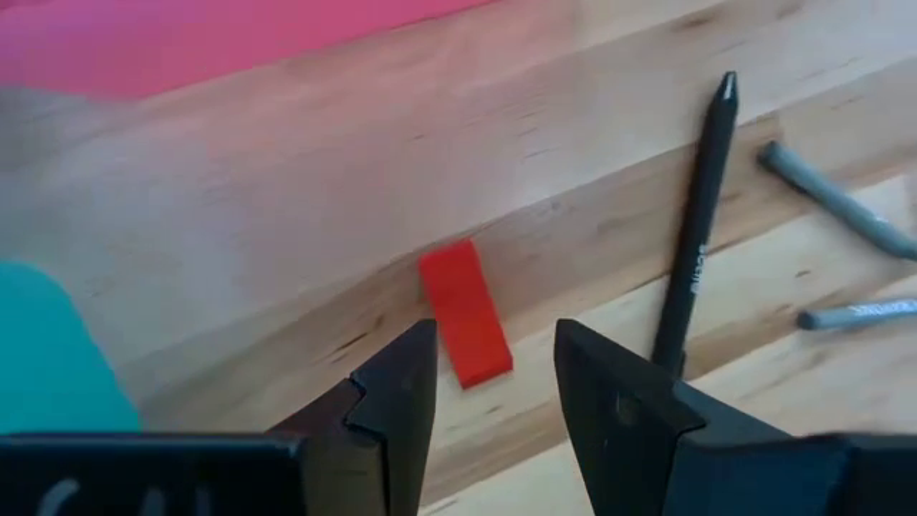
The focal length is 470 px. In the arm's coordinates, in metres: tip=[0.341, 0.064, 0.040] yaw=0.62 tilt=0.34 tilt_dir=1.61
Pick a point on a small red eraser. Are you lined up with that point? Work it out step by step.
Small red eraser: at (450, 265)
Going straight down, the gripper lands at: (462, 307)
Offset right in the picture: about -0.005 m
Offset up in the picture: about 0.014 m
Picture right, in the arm's axes = (cos(yaw), sin(yaw)) = (cos(0.62), sin(0.62)) = (0.814, 0.581)
Picture up, in the arm's axes = (-sin(yaw), cos(yaw)) = (-0.581, 0.814)
Move = offset right * picture right + offset up * picture up = -0.005 * (0.814, 0.581) + 0.014 * (-0.581, 0.814) = (-0.012, 0.008) m
Target = tip + move = (0.341, 0.064) + (-0.012, 0.008) = (0.329, 0.072) m
Length of the move = sqrt((-0.012)^2 + 0.008^2) = 0.014 m
Lined up (within 0.02 m)? 0.014 < 0.02, so yes
